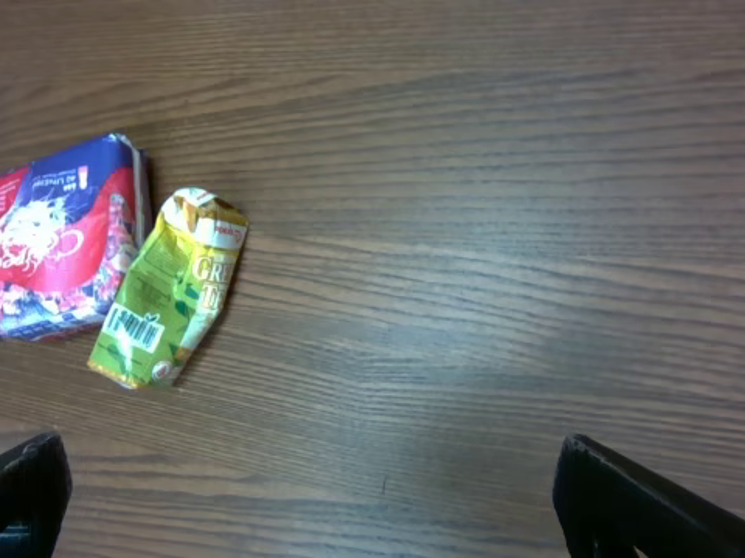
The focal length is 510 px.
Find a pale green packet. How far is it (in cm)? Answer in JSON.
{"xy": [174, 289], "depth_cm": 33.4}
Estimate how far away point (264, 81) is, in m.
0.377
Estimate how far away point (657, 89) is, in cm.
30.0
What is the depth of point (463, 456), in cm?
30.1
